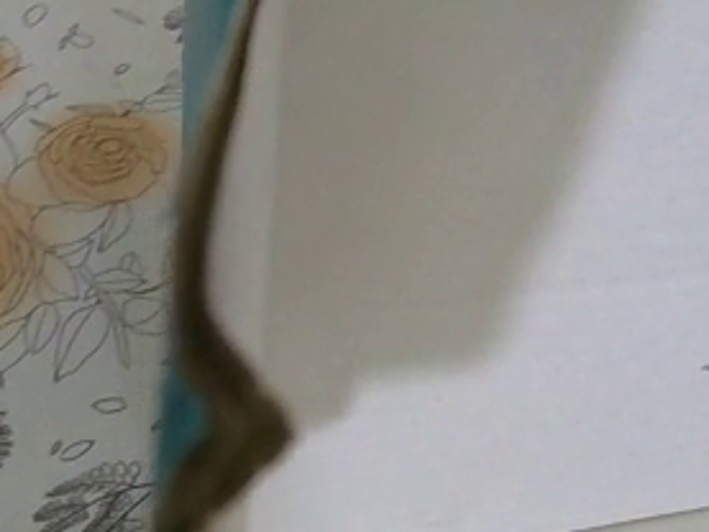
What distance is the spot at pixel (124, 157) from the camera at?

20.6 cm

Quick one: depth of the spot at pixel (556, 461)?

15.5 cm

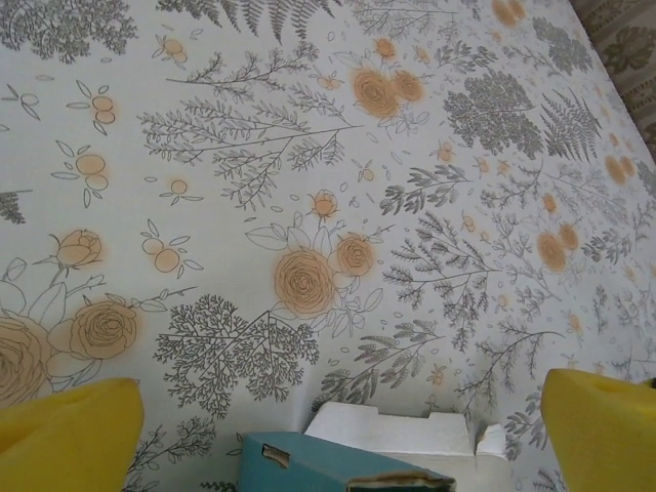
What distance is the spot at pixel (347, 87) from the camera at?

30.7 cm

Quick one: depth of the spot at pixel (312, 396)?

21.8 cm

